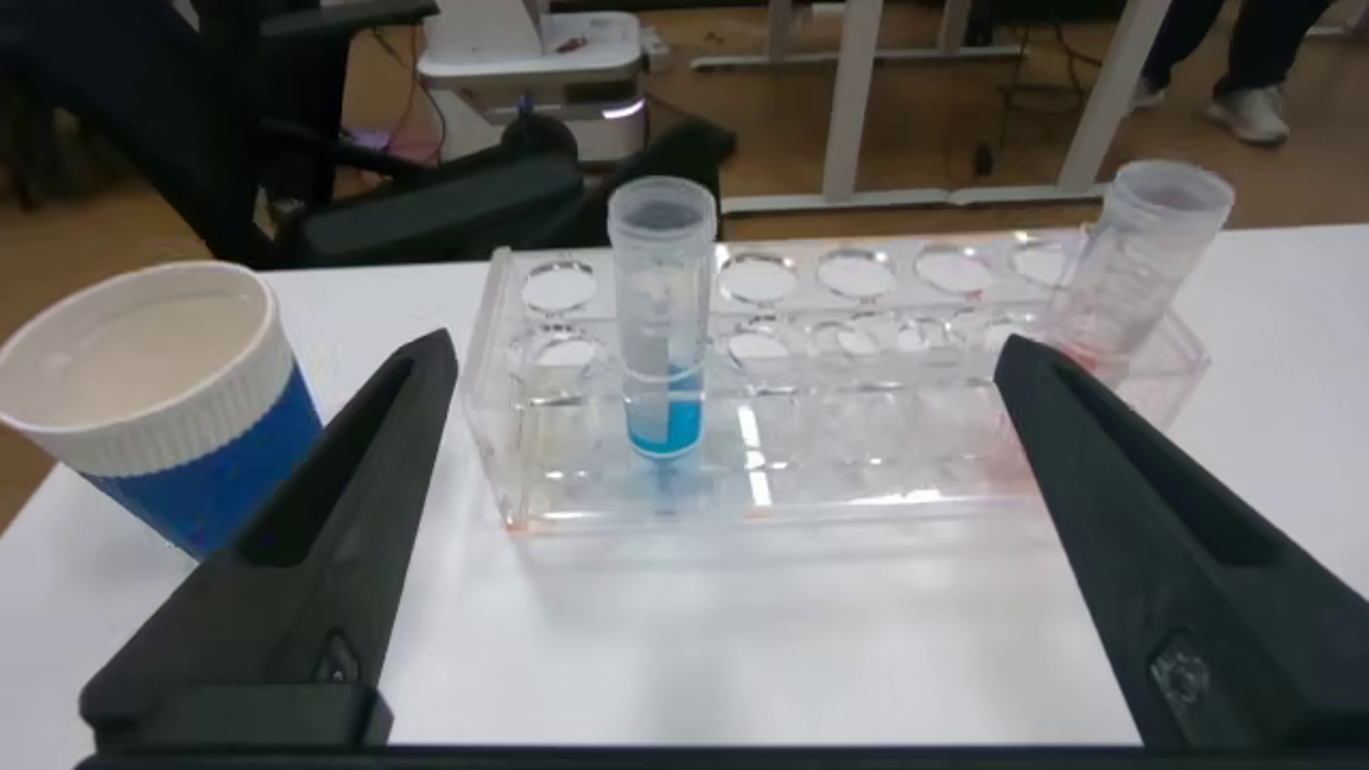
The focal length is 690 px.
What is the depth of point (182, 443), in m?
0.195
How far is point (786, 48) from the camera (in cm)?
238.5
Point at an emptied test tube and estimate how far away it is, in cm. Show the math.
Location: (664, 210)
Edge pixels: (619, 318), (706, 318)
Apparent size = 706 - 619 = 87 px
True size: about 2.6 cm
Depth = focal length * true size / apparent size = 690 * 2.6 / 87 = 20.6 cm
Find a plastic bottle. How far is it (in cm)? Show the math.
Location: (1166, 204)
Edge pixels: (1092, 232), (1177, 289)
Apparent size = sqrt((1177 - 1092)^2 + (289 - 232)^2) = 102 px
True size: about 2.9 cm
Depth = focal length * true size / apparent size = 690 * 2.9 / 102 = 19.6 cm
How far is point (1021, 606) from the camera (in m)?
0.233
